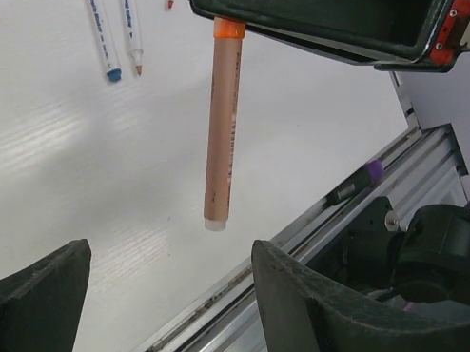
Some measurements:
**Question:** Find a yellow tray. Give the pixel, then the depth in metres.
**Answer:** This photo doesn't show any yellow tray.

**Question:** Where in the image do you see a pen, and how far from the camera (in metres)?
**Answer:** [220, 134], 0.15 m

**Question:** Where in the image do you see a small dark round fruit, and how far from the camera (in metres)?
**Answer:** I don't see any small dark round fruit in this image.

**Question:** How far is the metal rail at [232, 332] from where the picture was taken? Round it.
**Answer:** About 0.36 m from the camera.

